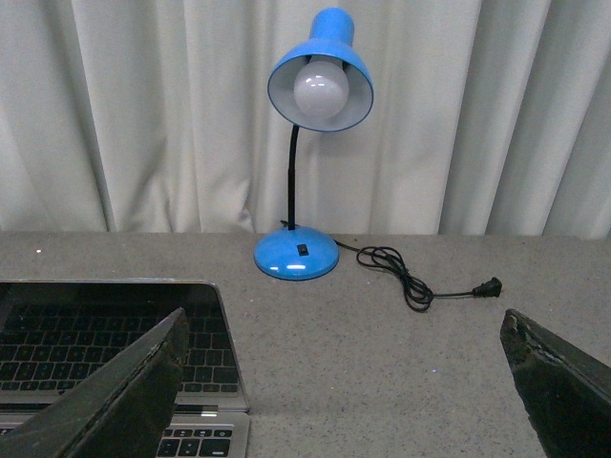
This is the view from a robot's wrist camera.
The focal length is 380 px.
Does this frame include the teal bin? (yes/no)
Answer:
no
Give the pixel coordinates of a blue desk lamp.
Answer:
(298, 253)
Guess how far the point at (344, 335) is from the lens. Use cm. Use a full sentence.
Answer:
The image puts the point at (344, 335) at a depth of 47.6 centimetres.
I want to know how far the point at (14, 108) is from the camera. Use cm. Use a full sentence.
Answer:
The distance between the lens and the point at (14, 108) is 56.2 centimetres.
